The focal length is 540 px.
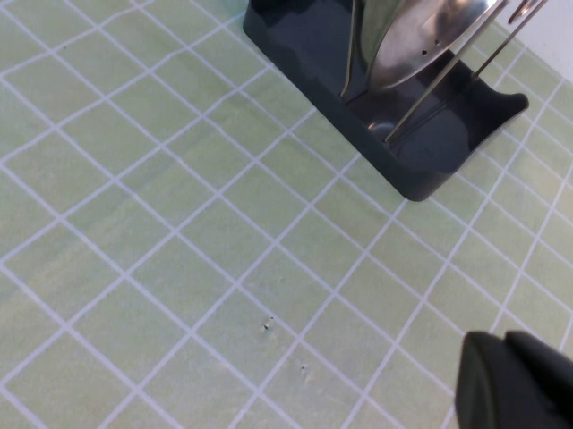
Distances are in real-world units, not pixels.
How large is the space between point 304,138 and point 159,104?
10.3 centimetres

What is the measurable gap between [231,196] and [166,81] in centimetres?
9.6

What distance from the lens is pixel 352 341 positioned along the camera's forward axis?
1.076 ft

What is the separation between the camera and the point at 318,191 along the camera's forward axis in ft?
1.225

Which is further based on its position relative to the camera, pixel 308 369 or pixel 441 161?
pixel 441 161

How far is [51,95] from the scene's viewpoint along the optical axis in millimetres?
338

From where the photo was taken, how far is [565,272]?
0.417 metres

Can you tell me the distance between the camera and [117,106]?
35.1cm

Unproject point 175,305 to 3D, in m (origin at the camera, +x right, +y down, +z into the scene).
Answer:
(-0.060, 0.044, 0.302)

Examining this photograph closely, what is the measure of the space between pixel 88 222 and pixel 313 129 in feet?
0.574

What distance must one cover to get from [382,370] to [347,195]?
0.122 meters

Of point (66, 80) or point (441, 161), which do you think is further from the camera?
point (441, 161)

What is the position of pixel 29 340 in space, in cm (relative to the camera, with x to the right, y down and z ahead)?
(-12.5, 5.6, 26.9)

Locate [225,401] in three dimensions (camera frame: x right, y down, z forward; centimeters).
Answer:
(-3.1, 9.2, 28.6)

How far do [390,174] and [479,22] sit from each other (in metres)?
0.245

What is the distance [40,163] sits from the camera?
1.033 ft

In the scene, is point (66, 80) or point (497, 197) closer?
point (66, 80)

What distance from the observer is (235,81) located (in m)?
0.396

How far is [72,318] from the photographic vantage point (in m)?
0.280

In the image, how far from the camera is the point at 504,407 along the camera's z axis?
8.5cm

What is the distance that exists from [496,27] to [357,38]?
28.1cm
